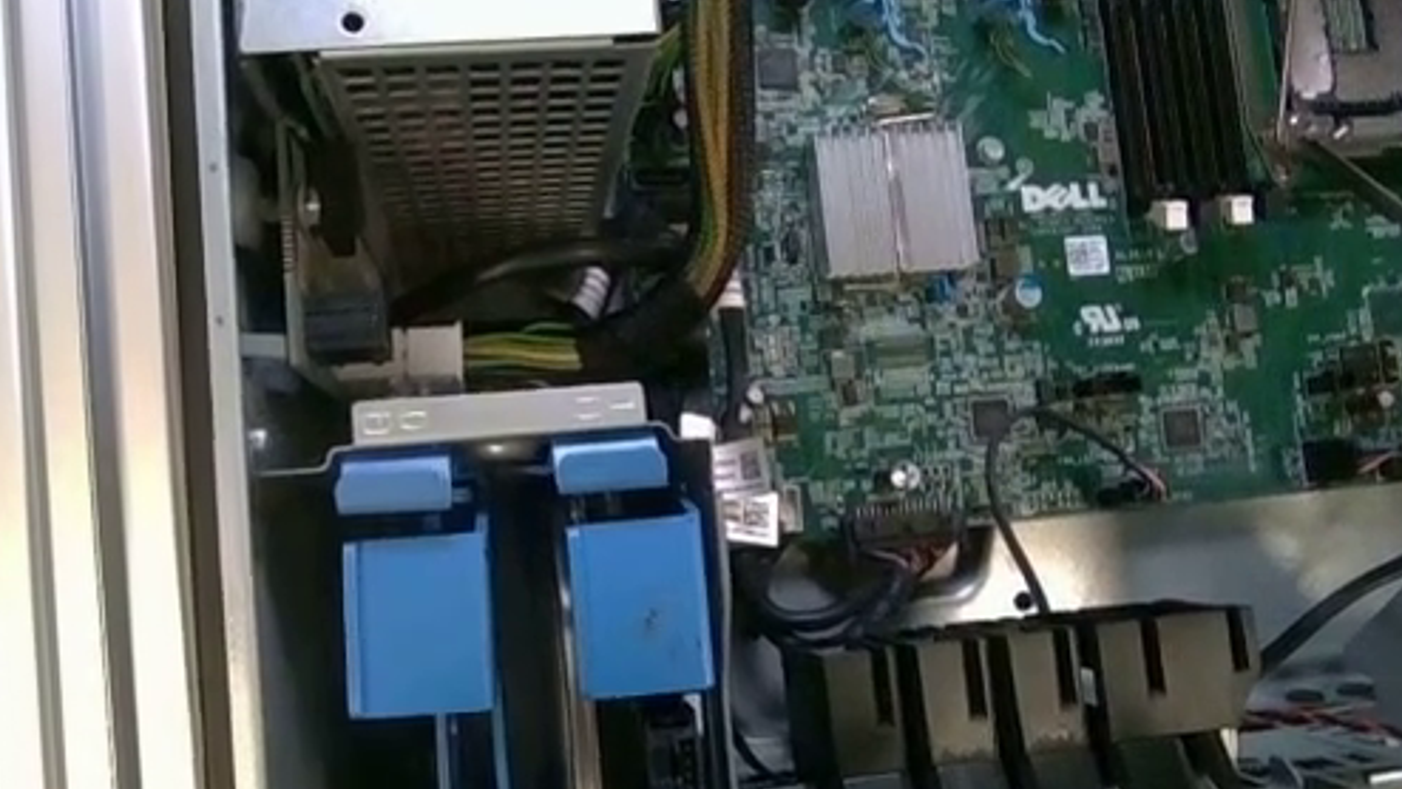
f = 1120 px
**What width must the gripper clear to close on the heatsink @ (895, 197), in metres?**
Around 0.044 metres.

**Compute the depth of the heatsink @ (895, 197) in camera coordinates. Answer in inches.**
Around 12.1 inches.

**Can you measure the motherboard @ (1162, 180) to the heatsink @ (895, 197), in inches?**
Around 3.2 inches.

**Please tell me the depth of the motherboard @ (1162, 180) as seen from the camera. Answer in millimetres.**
Around 322 millimetres.

